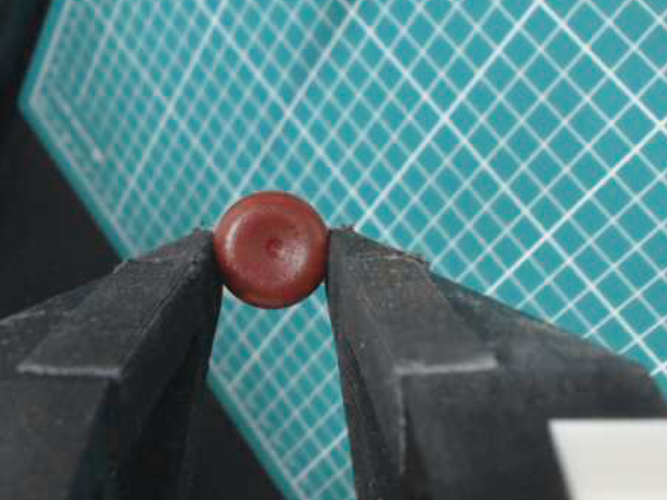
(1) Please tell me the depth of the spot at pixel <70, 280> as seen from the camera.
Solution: 502 mm
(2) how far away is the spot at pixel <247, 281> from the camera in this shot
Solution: 152 mm
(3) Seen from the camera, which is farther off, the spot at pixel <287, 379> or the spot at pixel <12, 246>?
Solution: the spot at pixel <12, 246>
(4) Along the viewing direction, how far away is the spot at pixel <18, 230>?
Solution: 527 mm
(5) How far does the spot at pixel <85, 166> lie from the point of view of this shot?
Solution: 459 mm
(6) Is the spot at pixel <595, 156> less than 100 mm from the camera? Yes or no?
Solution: no
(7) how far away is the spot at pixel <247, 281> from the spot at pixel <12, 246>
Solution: 422 mm
